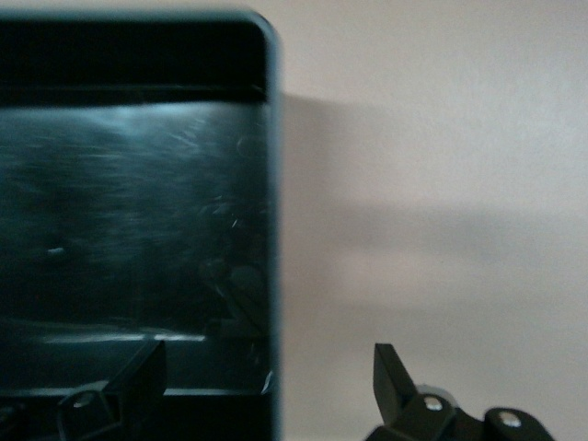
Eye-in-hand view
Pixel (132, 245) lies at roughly 0.247 meters from the camera.
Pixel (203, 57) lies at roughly 0.176 meters from the camera.
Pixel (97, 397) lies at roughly 0.109 meters from the camera.
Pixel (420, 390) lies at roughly 0.270 meters from the camera.
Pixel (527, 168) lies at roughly 0.239 meters from the camera.
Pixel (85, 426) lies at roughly 0.095 meters from the camera.
